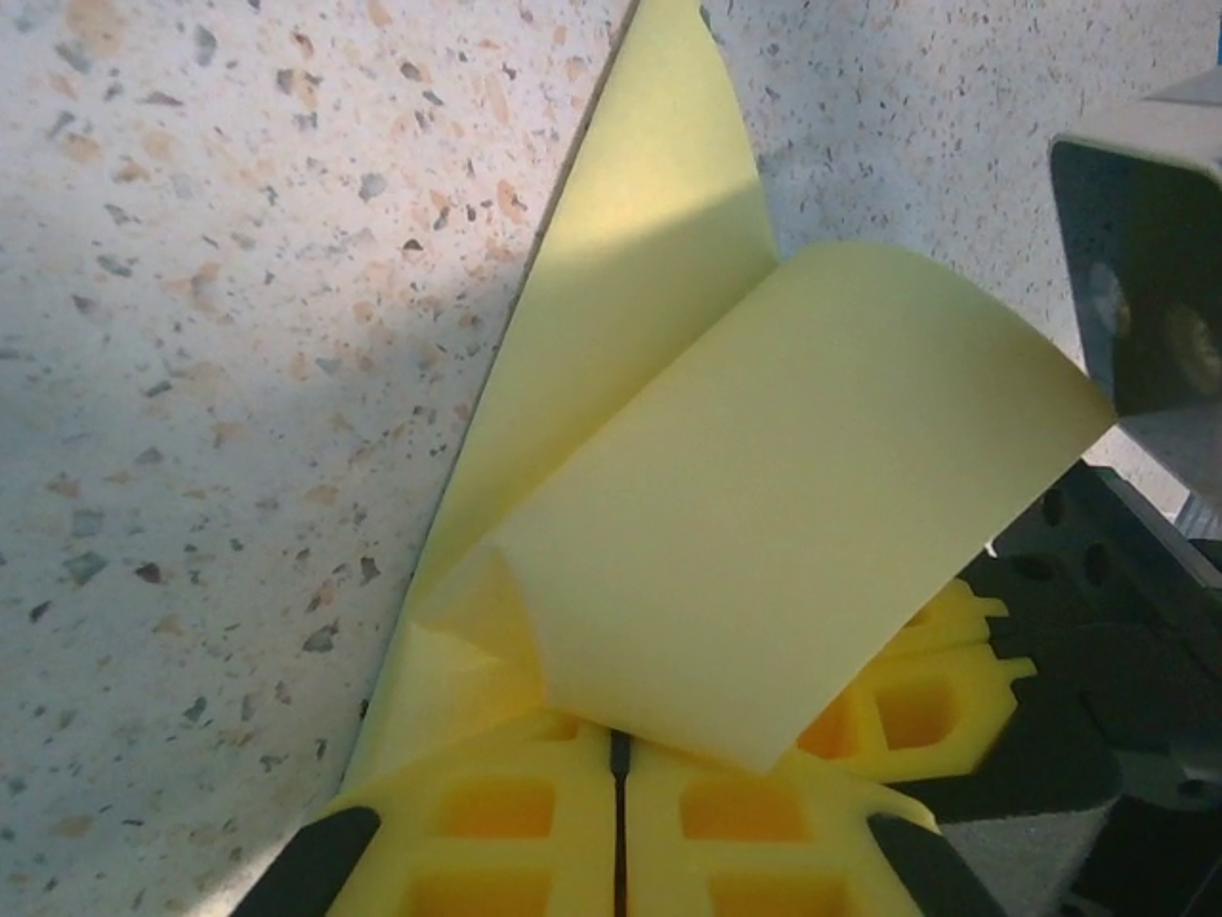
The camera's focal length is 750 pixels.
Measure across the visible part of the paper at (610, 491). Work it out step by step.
Actual size ~ 10.5 cm
Edges: (353, 762), (846, 244)
Size in pixels = sqrt((846 - 353)**2 + (762 - 244)**2) = 715 px
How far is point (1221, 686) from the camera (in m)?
0.086
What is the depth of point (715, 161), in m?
0.125
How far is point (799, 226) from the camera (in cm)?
14.6
